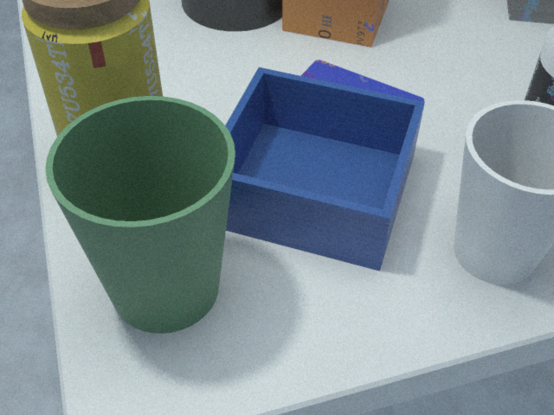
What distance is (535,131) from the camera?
370 millimetres

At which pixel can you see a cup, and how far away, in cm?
(146,182), 36.8 cm

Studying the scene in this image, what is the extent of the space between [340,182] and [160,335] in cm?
14.5

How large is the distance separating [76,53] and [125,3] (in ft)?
0.111

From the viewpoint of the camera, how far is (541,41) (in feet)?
1.766

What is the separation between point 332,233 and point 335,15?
20.7 centimetres

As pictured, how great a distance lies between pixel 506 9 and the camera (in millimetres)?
568

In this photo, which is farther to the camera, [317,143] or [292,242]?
[317,143]

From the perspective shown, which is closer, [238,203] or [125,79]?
[125,79]

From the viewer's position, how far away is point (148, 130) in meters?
0.348

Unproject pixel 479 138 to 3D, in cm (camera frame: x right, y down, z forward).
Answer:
(10.3, -3.5, 36.5)

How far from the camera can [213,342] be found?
1.188ft

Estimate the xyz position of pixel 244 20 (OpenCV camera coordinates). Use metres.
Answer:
(-0.024, -0.141, 0.538)

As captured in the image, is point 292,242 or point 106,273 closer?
point 106,273

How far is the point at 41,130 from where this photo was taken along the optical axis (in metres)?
0.468

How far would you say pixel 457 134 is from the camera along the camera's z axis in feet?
1.537

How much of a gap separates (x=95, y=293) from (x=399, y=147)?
20.3 centimetres

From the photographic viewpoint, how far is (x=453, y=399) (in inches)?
40.58
